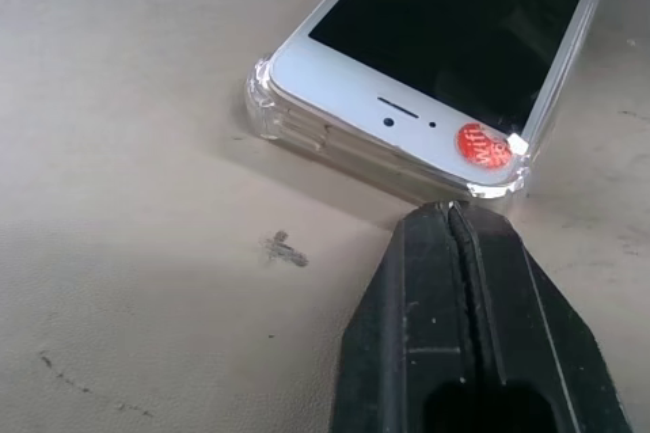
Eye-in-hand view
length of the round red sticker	1.2cm
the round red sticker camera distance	10.7cm
